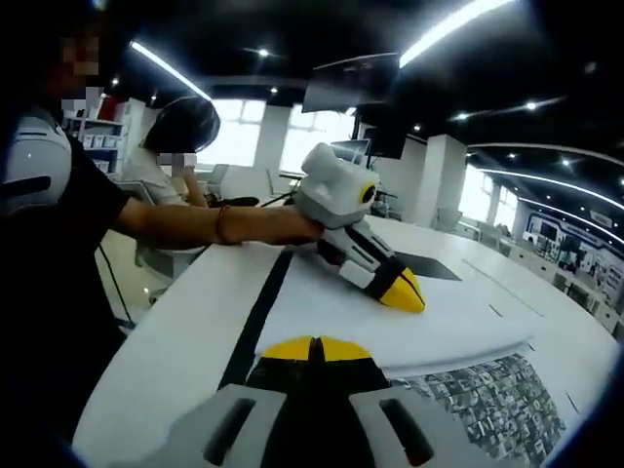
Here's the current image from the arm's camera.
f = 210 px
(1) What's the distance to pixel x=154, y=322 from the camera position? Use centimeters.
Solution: 11.0 cm
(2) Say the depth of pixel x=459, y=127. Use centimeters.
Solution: 300.9 cm
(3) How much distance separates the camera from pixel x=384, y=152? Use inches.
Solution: 73.1 in
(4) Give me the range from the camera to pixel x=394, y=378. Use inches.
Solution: 4.0 in
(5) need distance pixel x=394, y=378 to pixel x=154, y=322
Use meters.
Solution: 0.172 m
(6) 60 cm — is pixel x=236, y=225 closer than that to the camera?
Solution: yes
